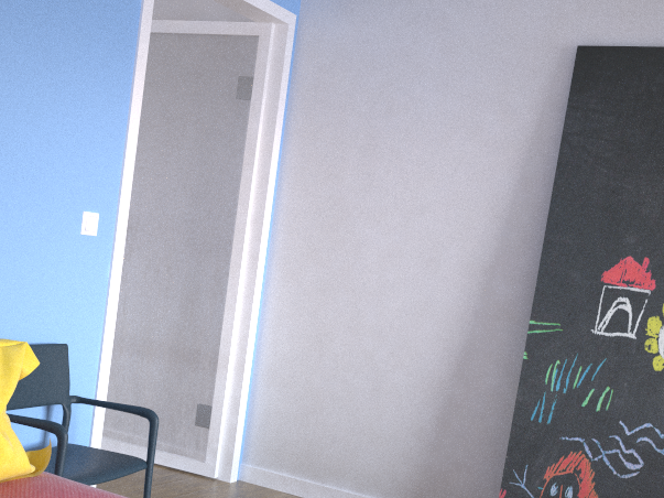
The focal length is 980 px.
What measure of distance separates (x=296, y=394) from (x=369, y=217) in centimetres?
86

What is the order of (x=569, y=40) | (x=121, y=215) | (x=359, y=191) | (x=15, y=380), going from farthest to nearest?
(x=359, y=191) → (x=569, y=40) → (x=121, y=215) → (x=15, y=380)

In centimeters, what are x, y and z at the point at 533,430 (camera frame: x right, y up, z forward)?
(76, -68, 366)

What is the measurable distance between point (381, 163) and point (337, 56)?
0.53 meters

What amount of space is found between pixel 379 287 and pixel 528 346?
29.6 inches

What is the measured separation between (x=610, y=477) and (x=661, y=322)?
590 mm

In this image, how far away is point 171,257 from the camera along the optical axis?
4555 millimetres

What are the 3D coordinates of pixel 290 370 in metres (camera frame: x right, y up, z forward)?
(-0.19, -0.55, 4.37)

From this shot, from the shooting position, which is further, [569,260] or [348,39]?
[348,39]

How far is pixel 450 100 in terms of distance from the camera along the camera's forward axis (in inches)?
161

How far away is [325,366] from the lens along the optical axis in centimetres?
429

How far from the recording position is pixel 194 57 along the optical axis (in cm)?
456

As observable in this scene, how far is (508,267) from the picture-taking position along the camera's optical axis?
3934 mm

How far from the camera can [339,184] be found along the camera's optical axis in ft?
14.2

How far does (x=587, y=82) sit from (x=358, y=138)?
1.00 meters

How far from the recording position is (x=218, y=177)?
14.7 ft

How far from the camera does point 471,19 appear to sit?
4.08 metres

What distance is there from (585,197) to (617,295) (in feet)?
1.29

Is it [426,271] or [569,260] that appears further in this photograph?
[426,271]

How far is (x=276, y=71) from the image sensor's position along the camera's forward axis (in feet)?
14.4

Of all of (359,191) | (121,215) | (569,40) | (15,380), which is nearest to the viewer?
(15,380)

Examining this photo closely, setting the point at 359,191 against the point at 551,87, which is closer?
the point at 551,87

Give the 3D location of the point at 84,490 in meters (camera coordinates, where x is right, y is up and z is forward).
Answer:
(-0.58, -0.57, 2.26)
